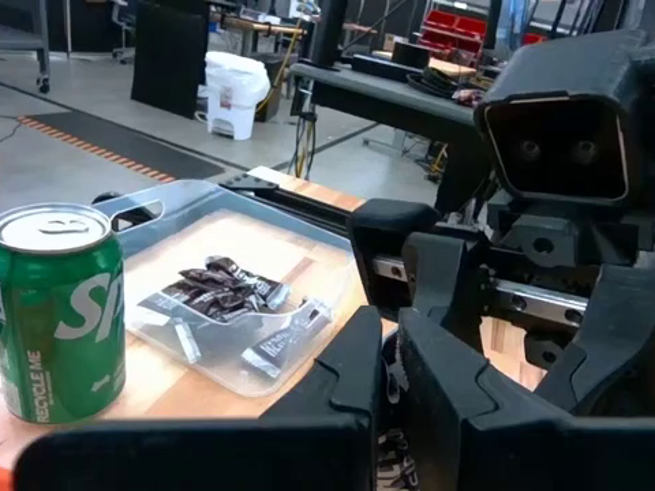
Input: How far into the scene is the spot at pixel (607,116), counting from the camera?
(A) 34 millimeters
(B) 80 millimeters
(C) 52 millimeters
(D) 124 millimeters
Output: (D) 124 millimeters
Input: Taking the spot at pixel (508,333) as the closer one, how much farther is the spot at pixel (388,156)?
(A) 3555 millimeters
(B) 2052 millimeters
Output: (A) 3555 millimeters
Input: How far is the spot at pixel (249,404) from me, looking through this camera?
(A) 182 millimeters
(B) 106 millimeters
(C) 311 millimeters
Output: (C) 311 millimeters
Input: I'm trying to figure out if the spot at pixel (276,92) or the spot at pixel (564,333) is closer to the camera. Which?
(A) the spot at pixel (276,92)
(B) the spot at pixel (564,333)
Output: (B) the spot at pixel (564,333)
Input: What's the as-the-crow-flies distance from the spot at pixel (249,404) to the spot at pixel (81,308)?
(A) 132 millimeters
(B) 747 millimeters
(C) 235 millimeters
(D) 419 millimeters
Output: (A) 132 millimeters
